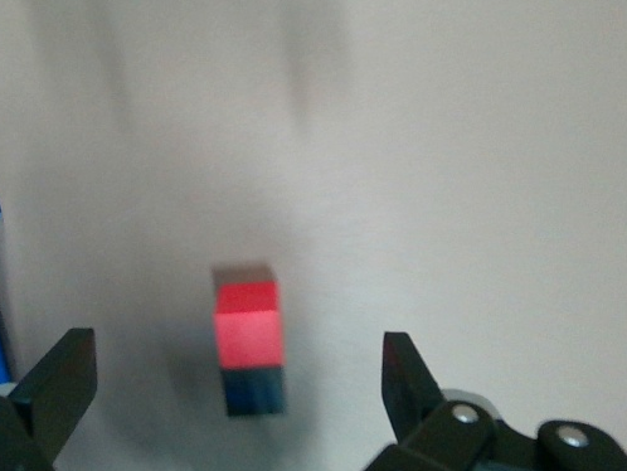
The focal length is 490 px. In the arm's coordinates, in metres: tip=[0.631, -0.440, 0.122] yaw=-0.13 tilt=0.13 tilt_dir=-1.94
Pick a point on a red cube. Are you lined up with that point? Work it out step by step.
Red cube: pixel (247, 326)
Going straight down, the gripper lands at: (259, 240)
Offset right in the image: about -0.005 m
Offset up in the image: about -0.033 m
Image right, in the arm's axes = (cos(yaw), sin(yaw)) = (cos(-0.13), sin(-0.13)) = (0.992, -0.130)
Image up, in the arm's axes = (-sin(yaw), cos(yaw)) = (0.130, 0.992)
Move = offset right * image right + offset up * image up = -0.005 * (0.992, -0.130) + (-0.033) * (0.130, 0.992) = (-0.009, -0.032) m
Target = tip + move = (0.631, -0.440) + (-0.009, -0.032) = (0.622, -0.472) m
Length of the move = sqrt((-0.009)^2 + (-0.032)^2) = 0.033 m
Lined up (within 0.02 m)? 0.033 >= 0.02, so no
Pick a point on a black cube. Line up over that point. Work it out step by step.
Black cube: pixel (252, 391)
Going straight down, the gripper lands at: (259, 240)
Offset right in the image: about -0.004 m
Offset up in the image: about -0.073 m
Image right, in the arm's axes = (cos(yaw), sin(yaw)) = (cos(-0.13), sin(-0.13)) = (0.992, -0.130)
Image up, in the arm's axes = (-sin(yaw), cos(yaw)) = (0.130, 0.992)
Move = offset right * image right + offset up * image up = -0.004 * (0.992, -0.130) + (-0.073) * (0.130, 0.992) = (-0.013, -0.072) m
Target = tip + move = (0.631, -0.440) + (-0.013, -0.072) = (0.618, -0.512) m
Length of the move = sqrt((-0.013)^2 + (-0.072)^2) = 0.073 m
Lined up already (within 0.02 m)? 0.073 >= 0.02, so no
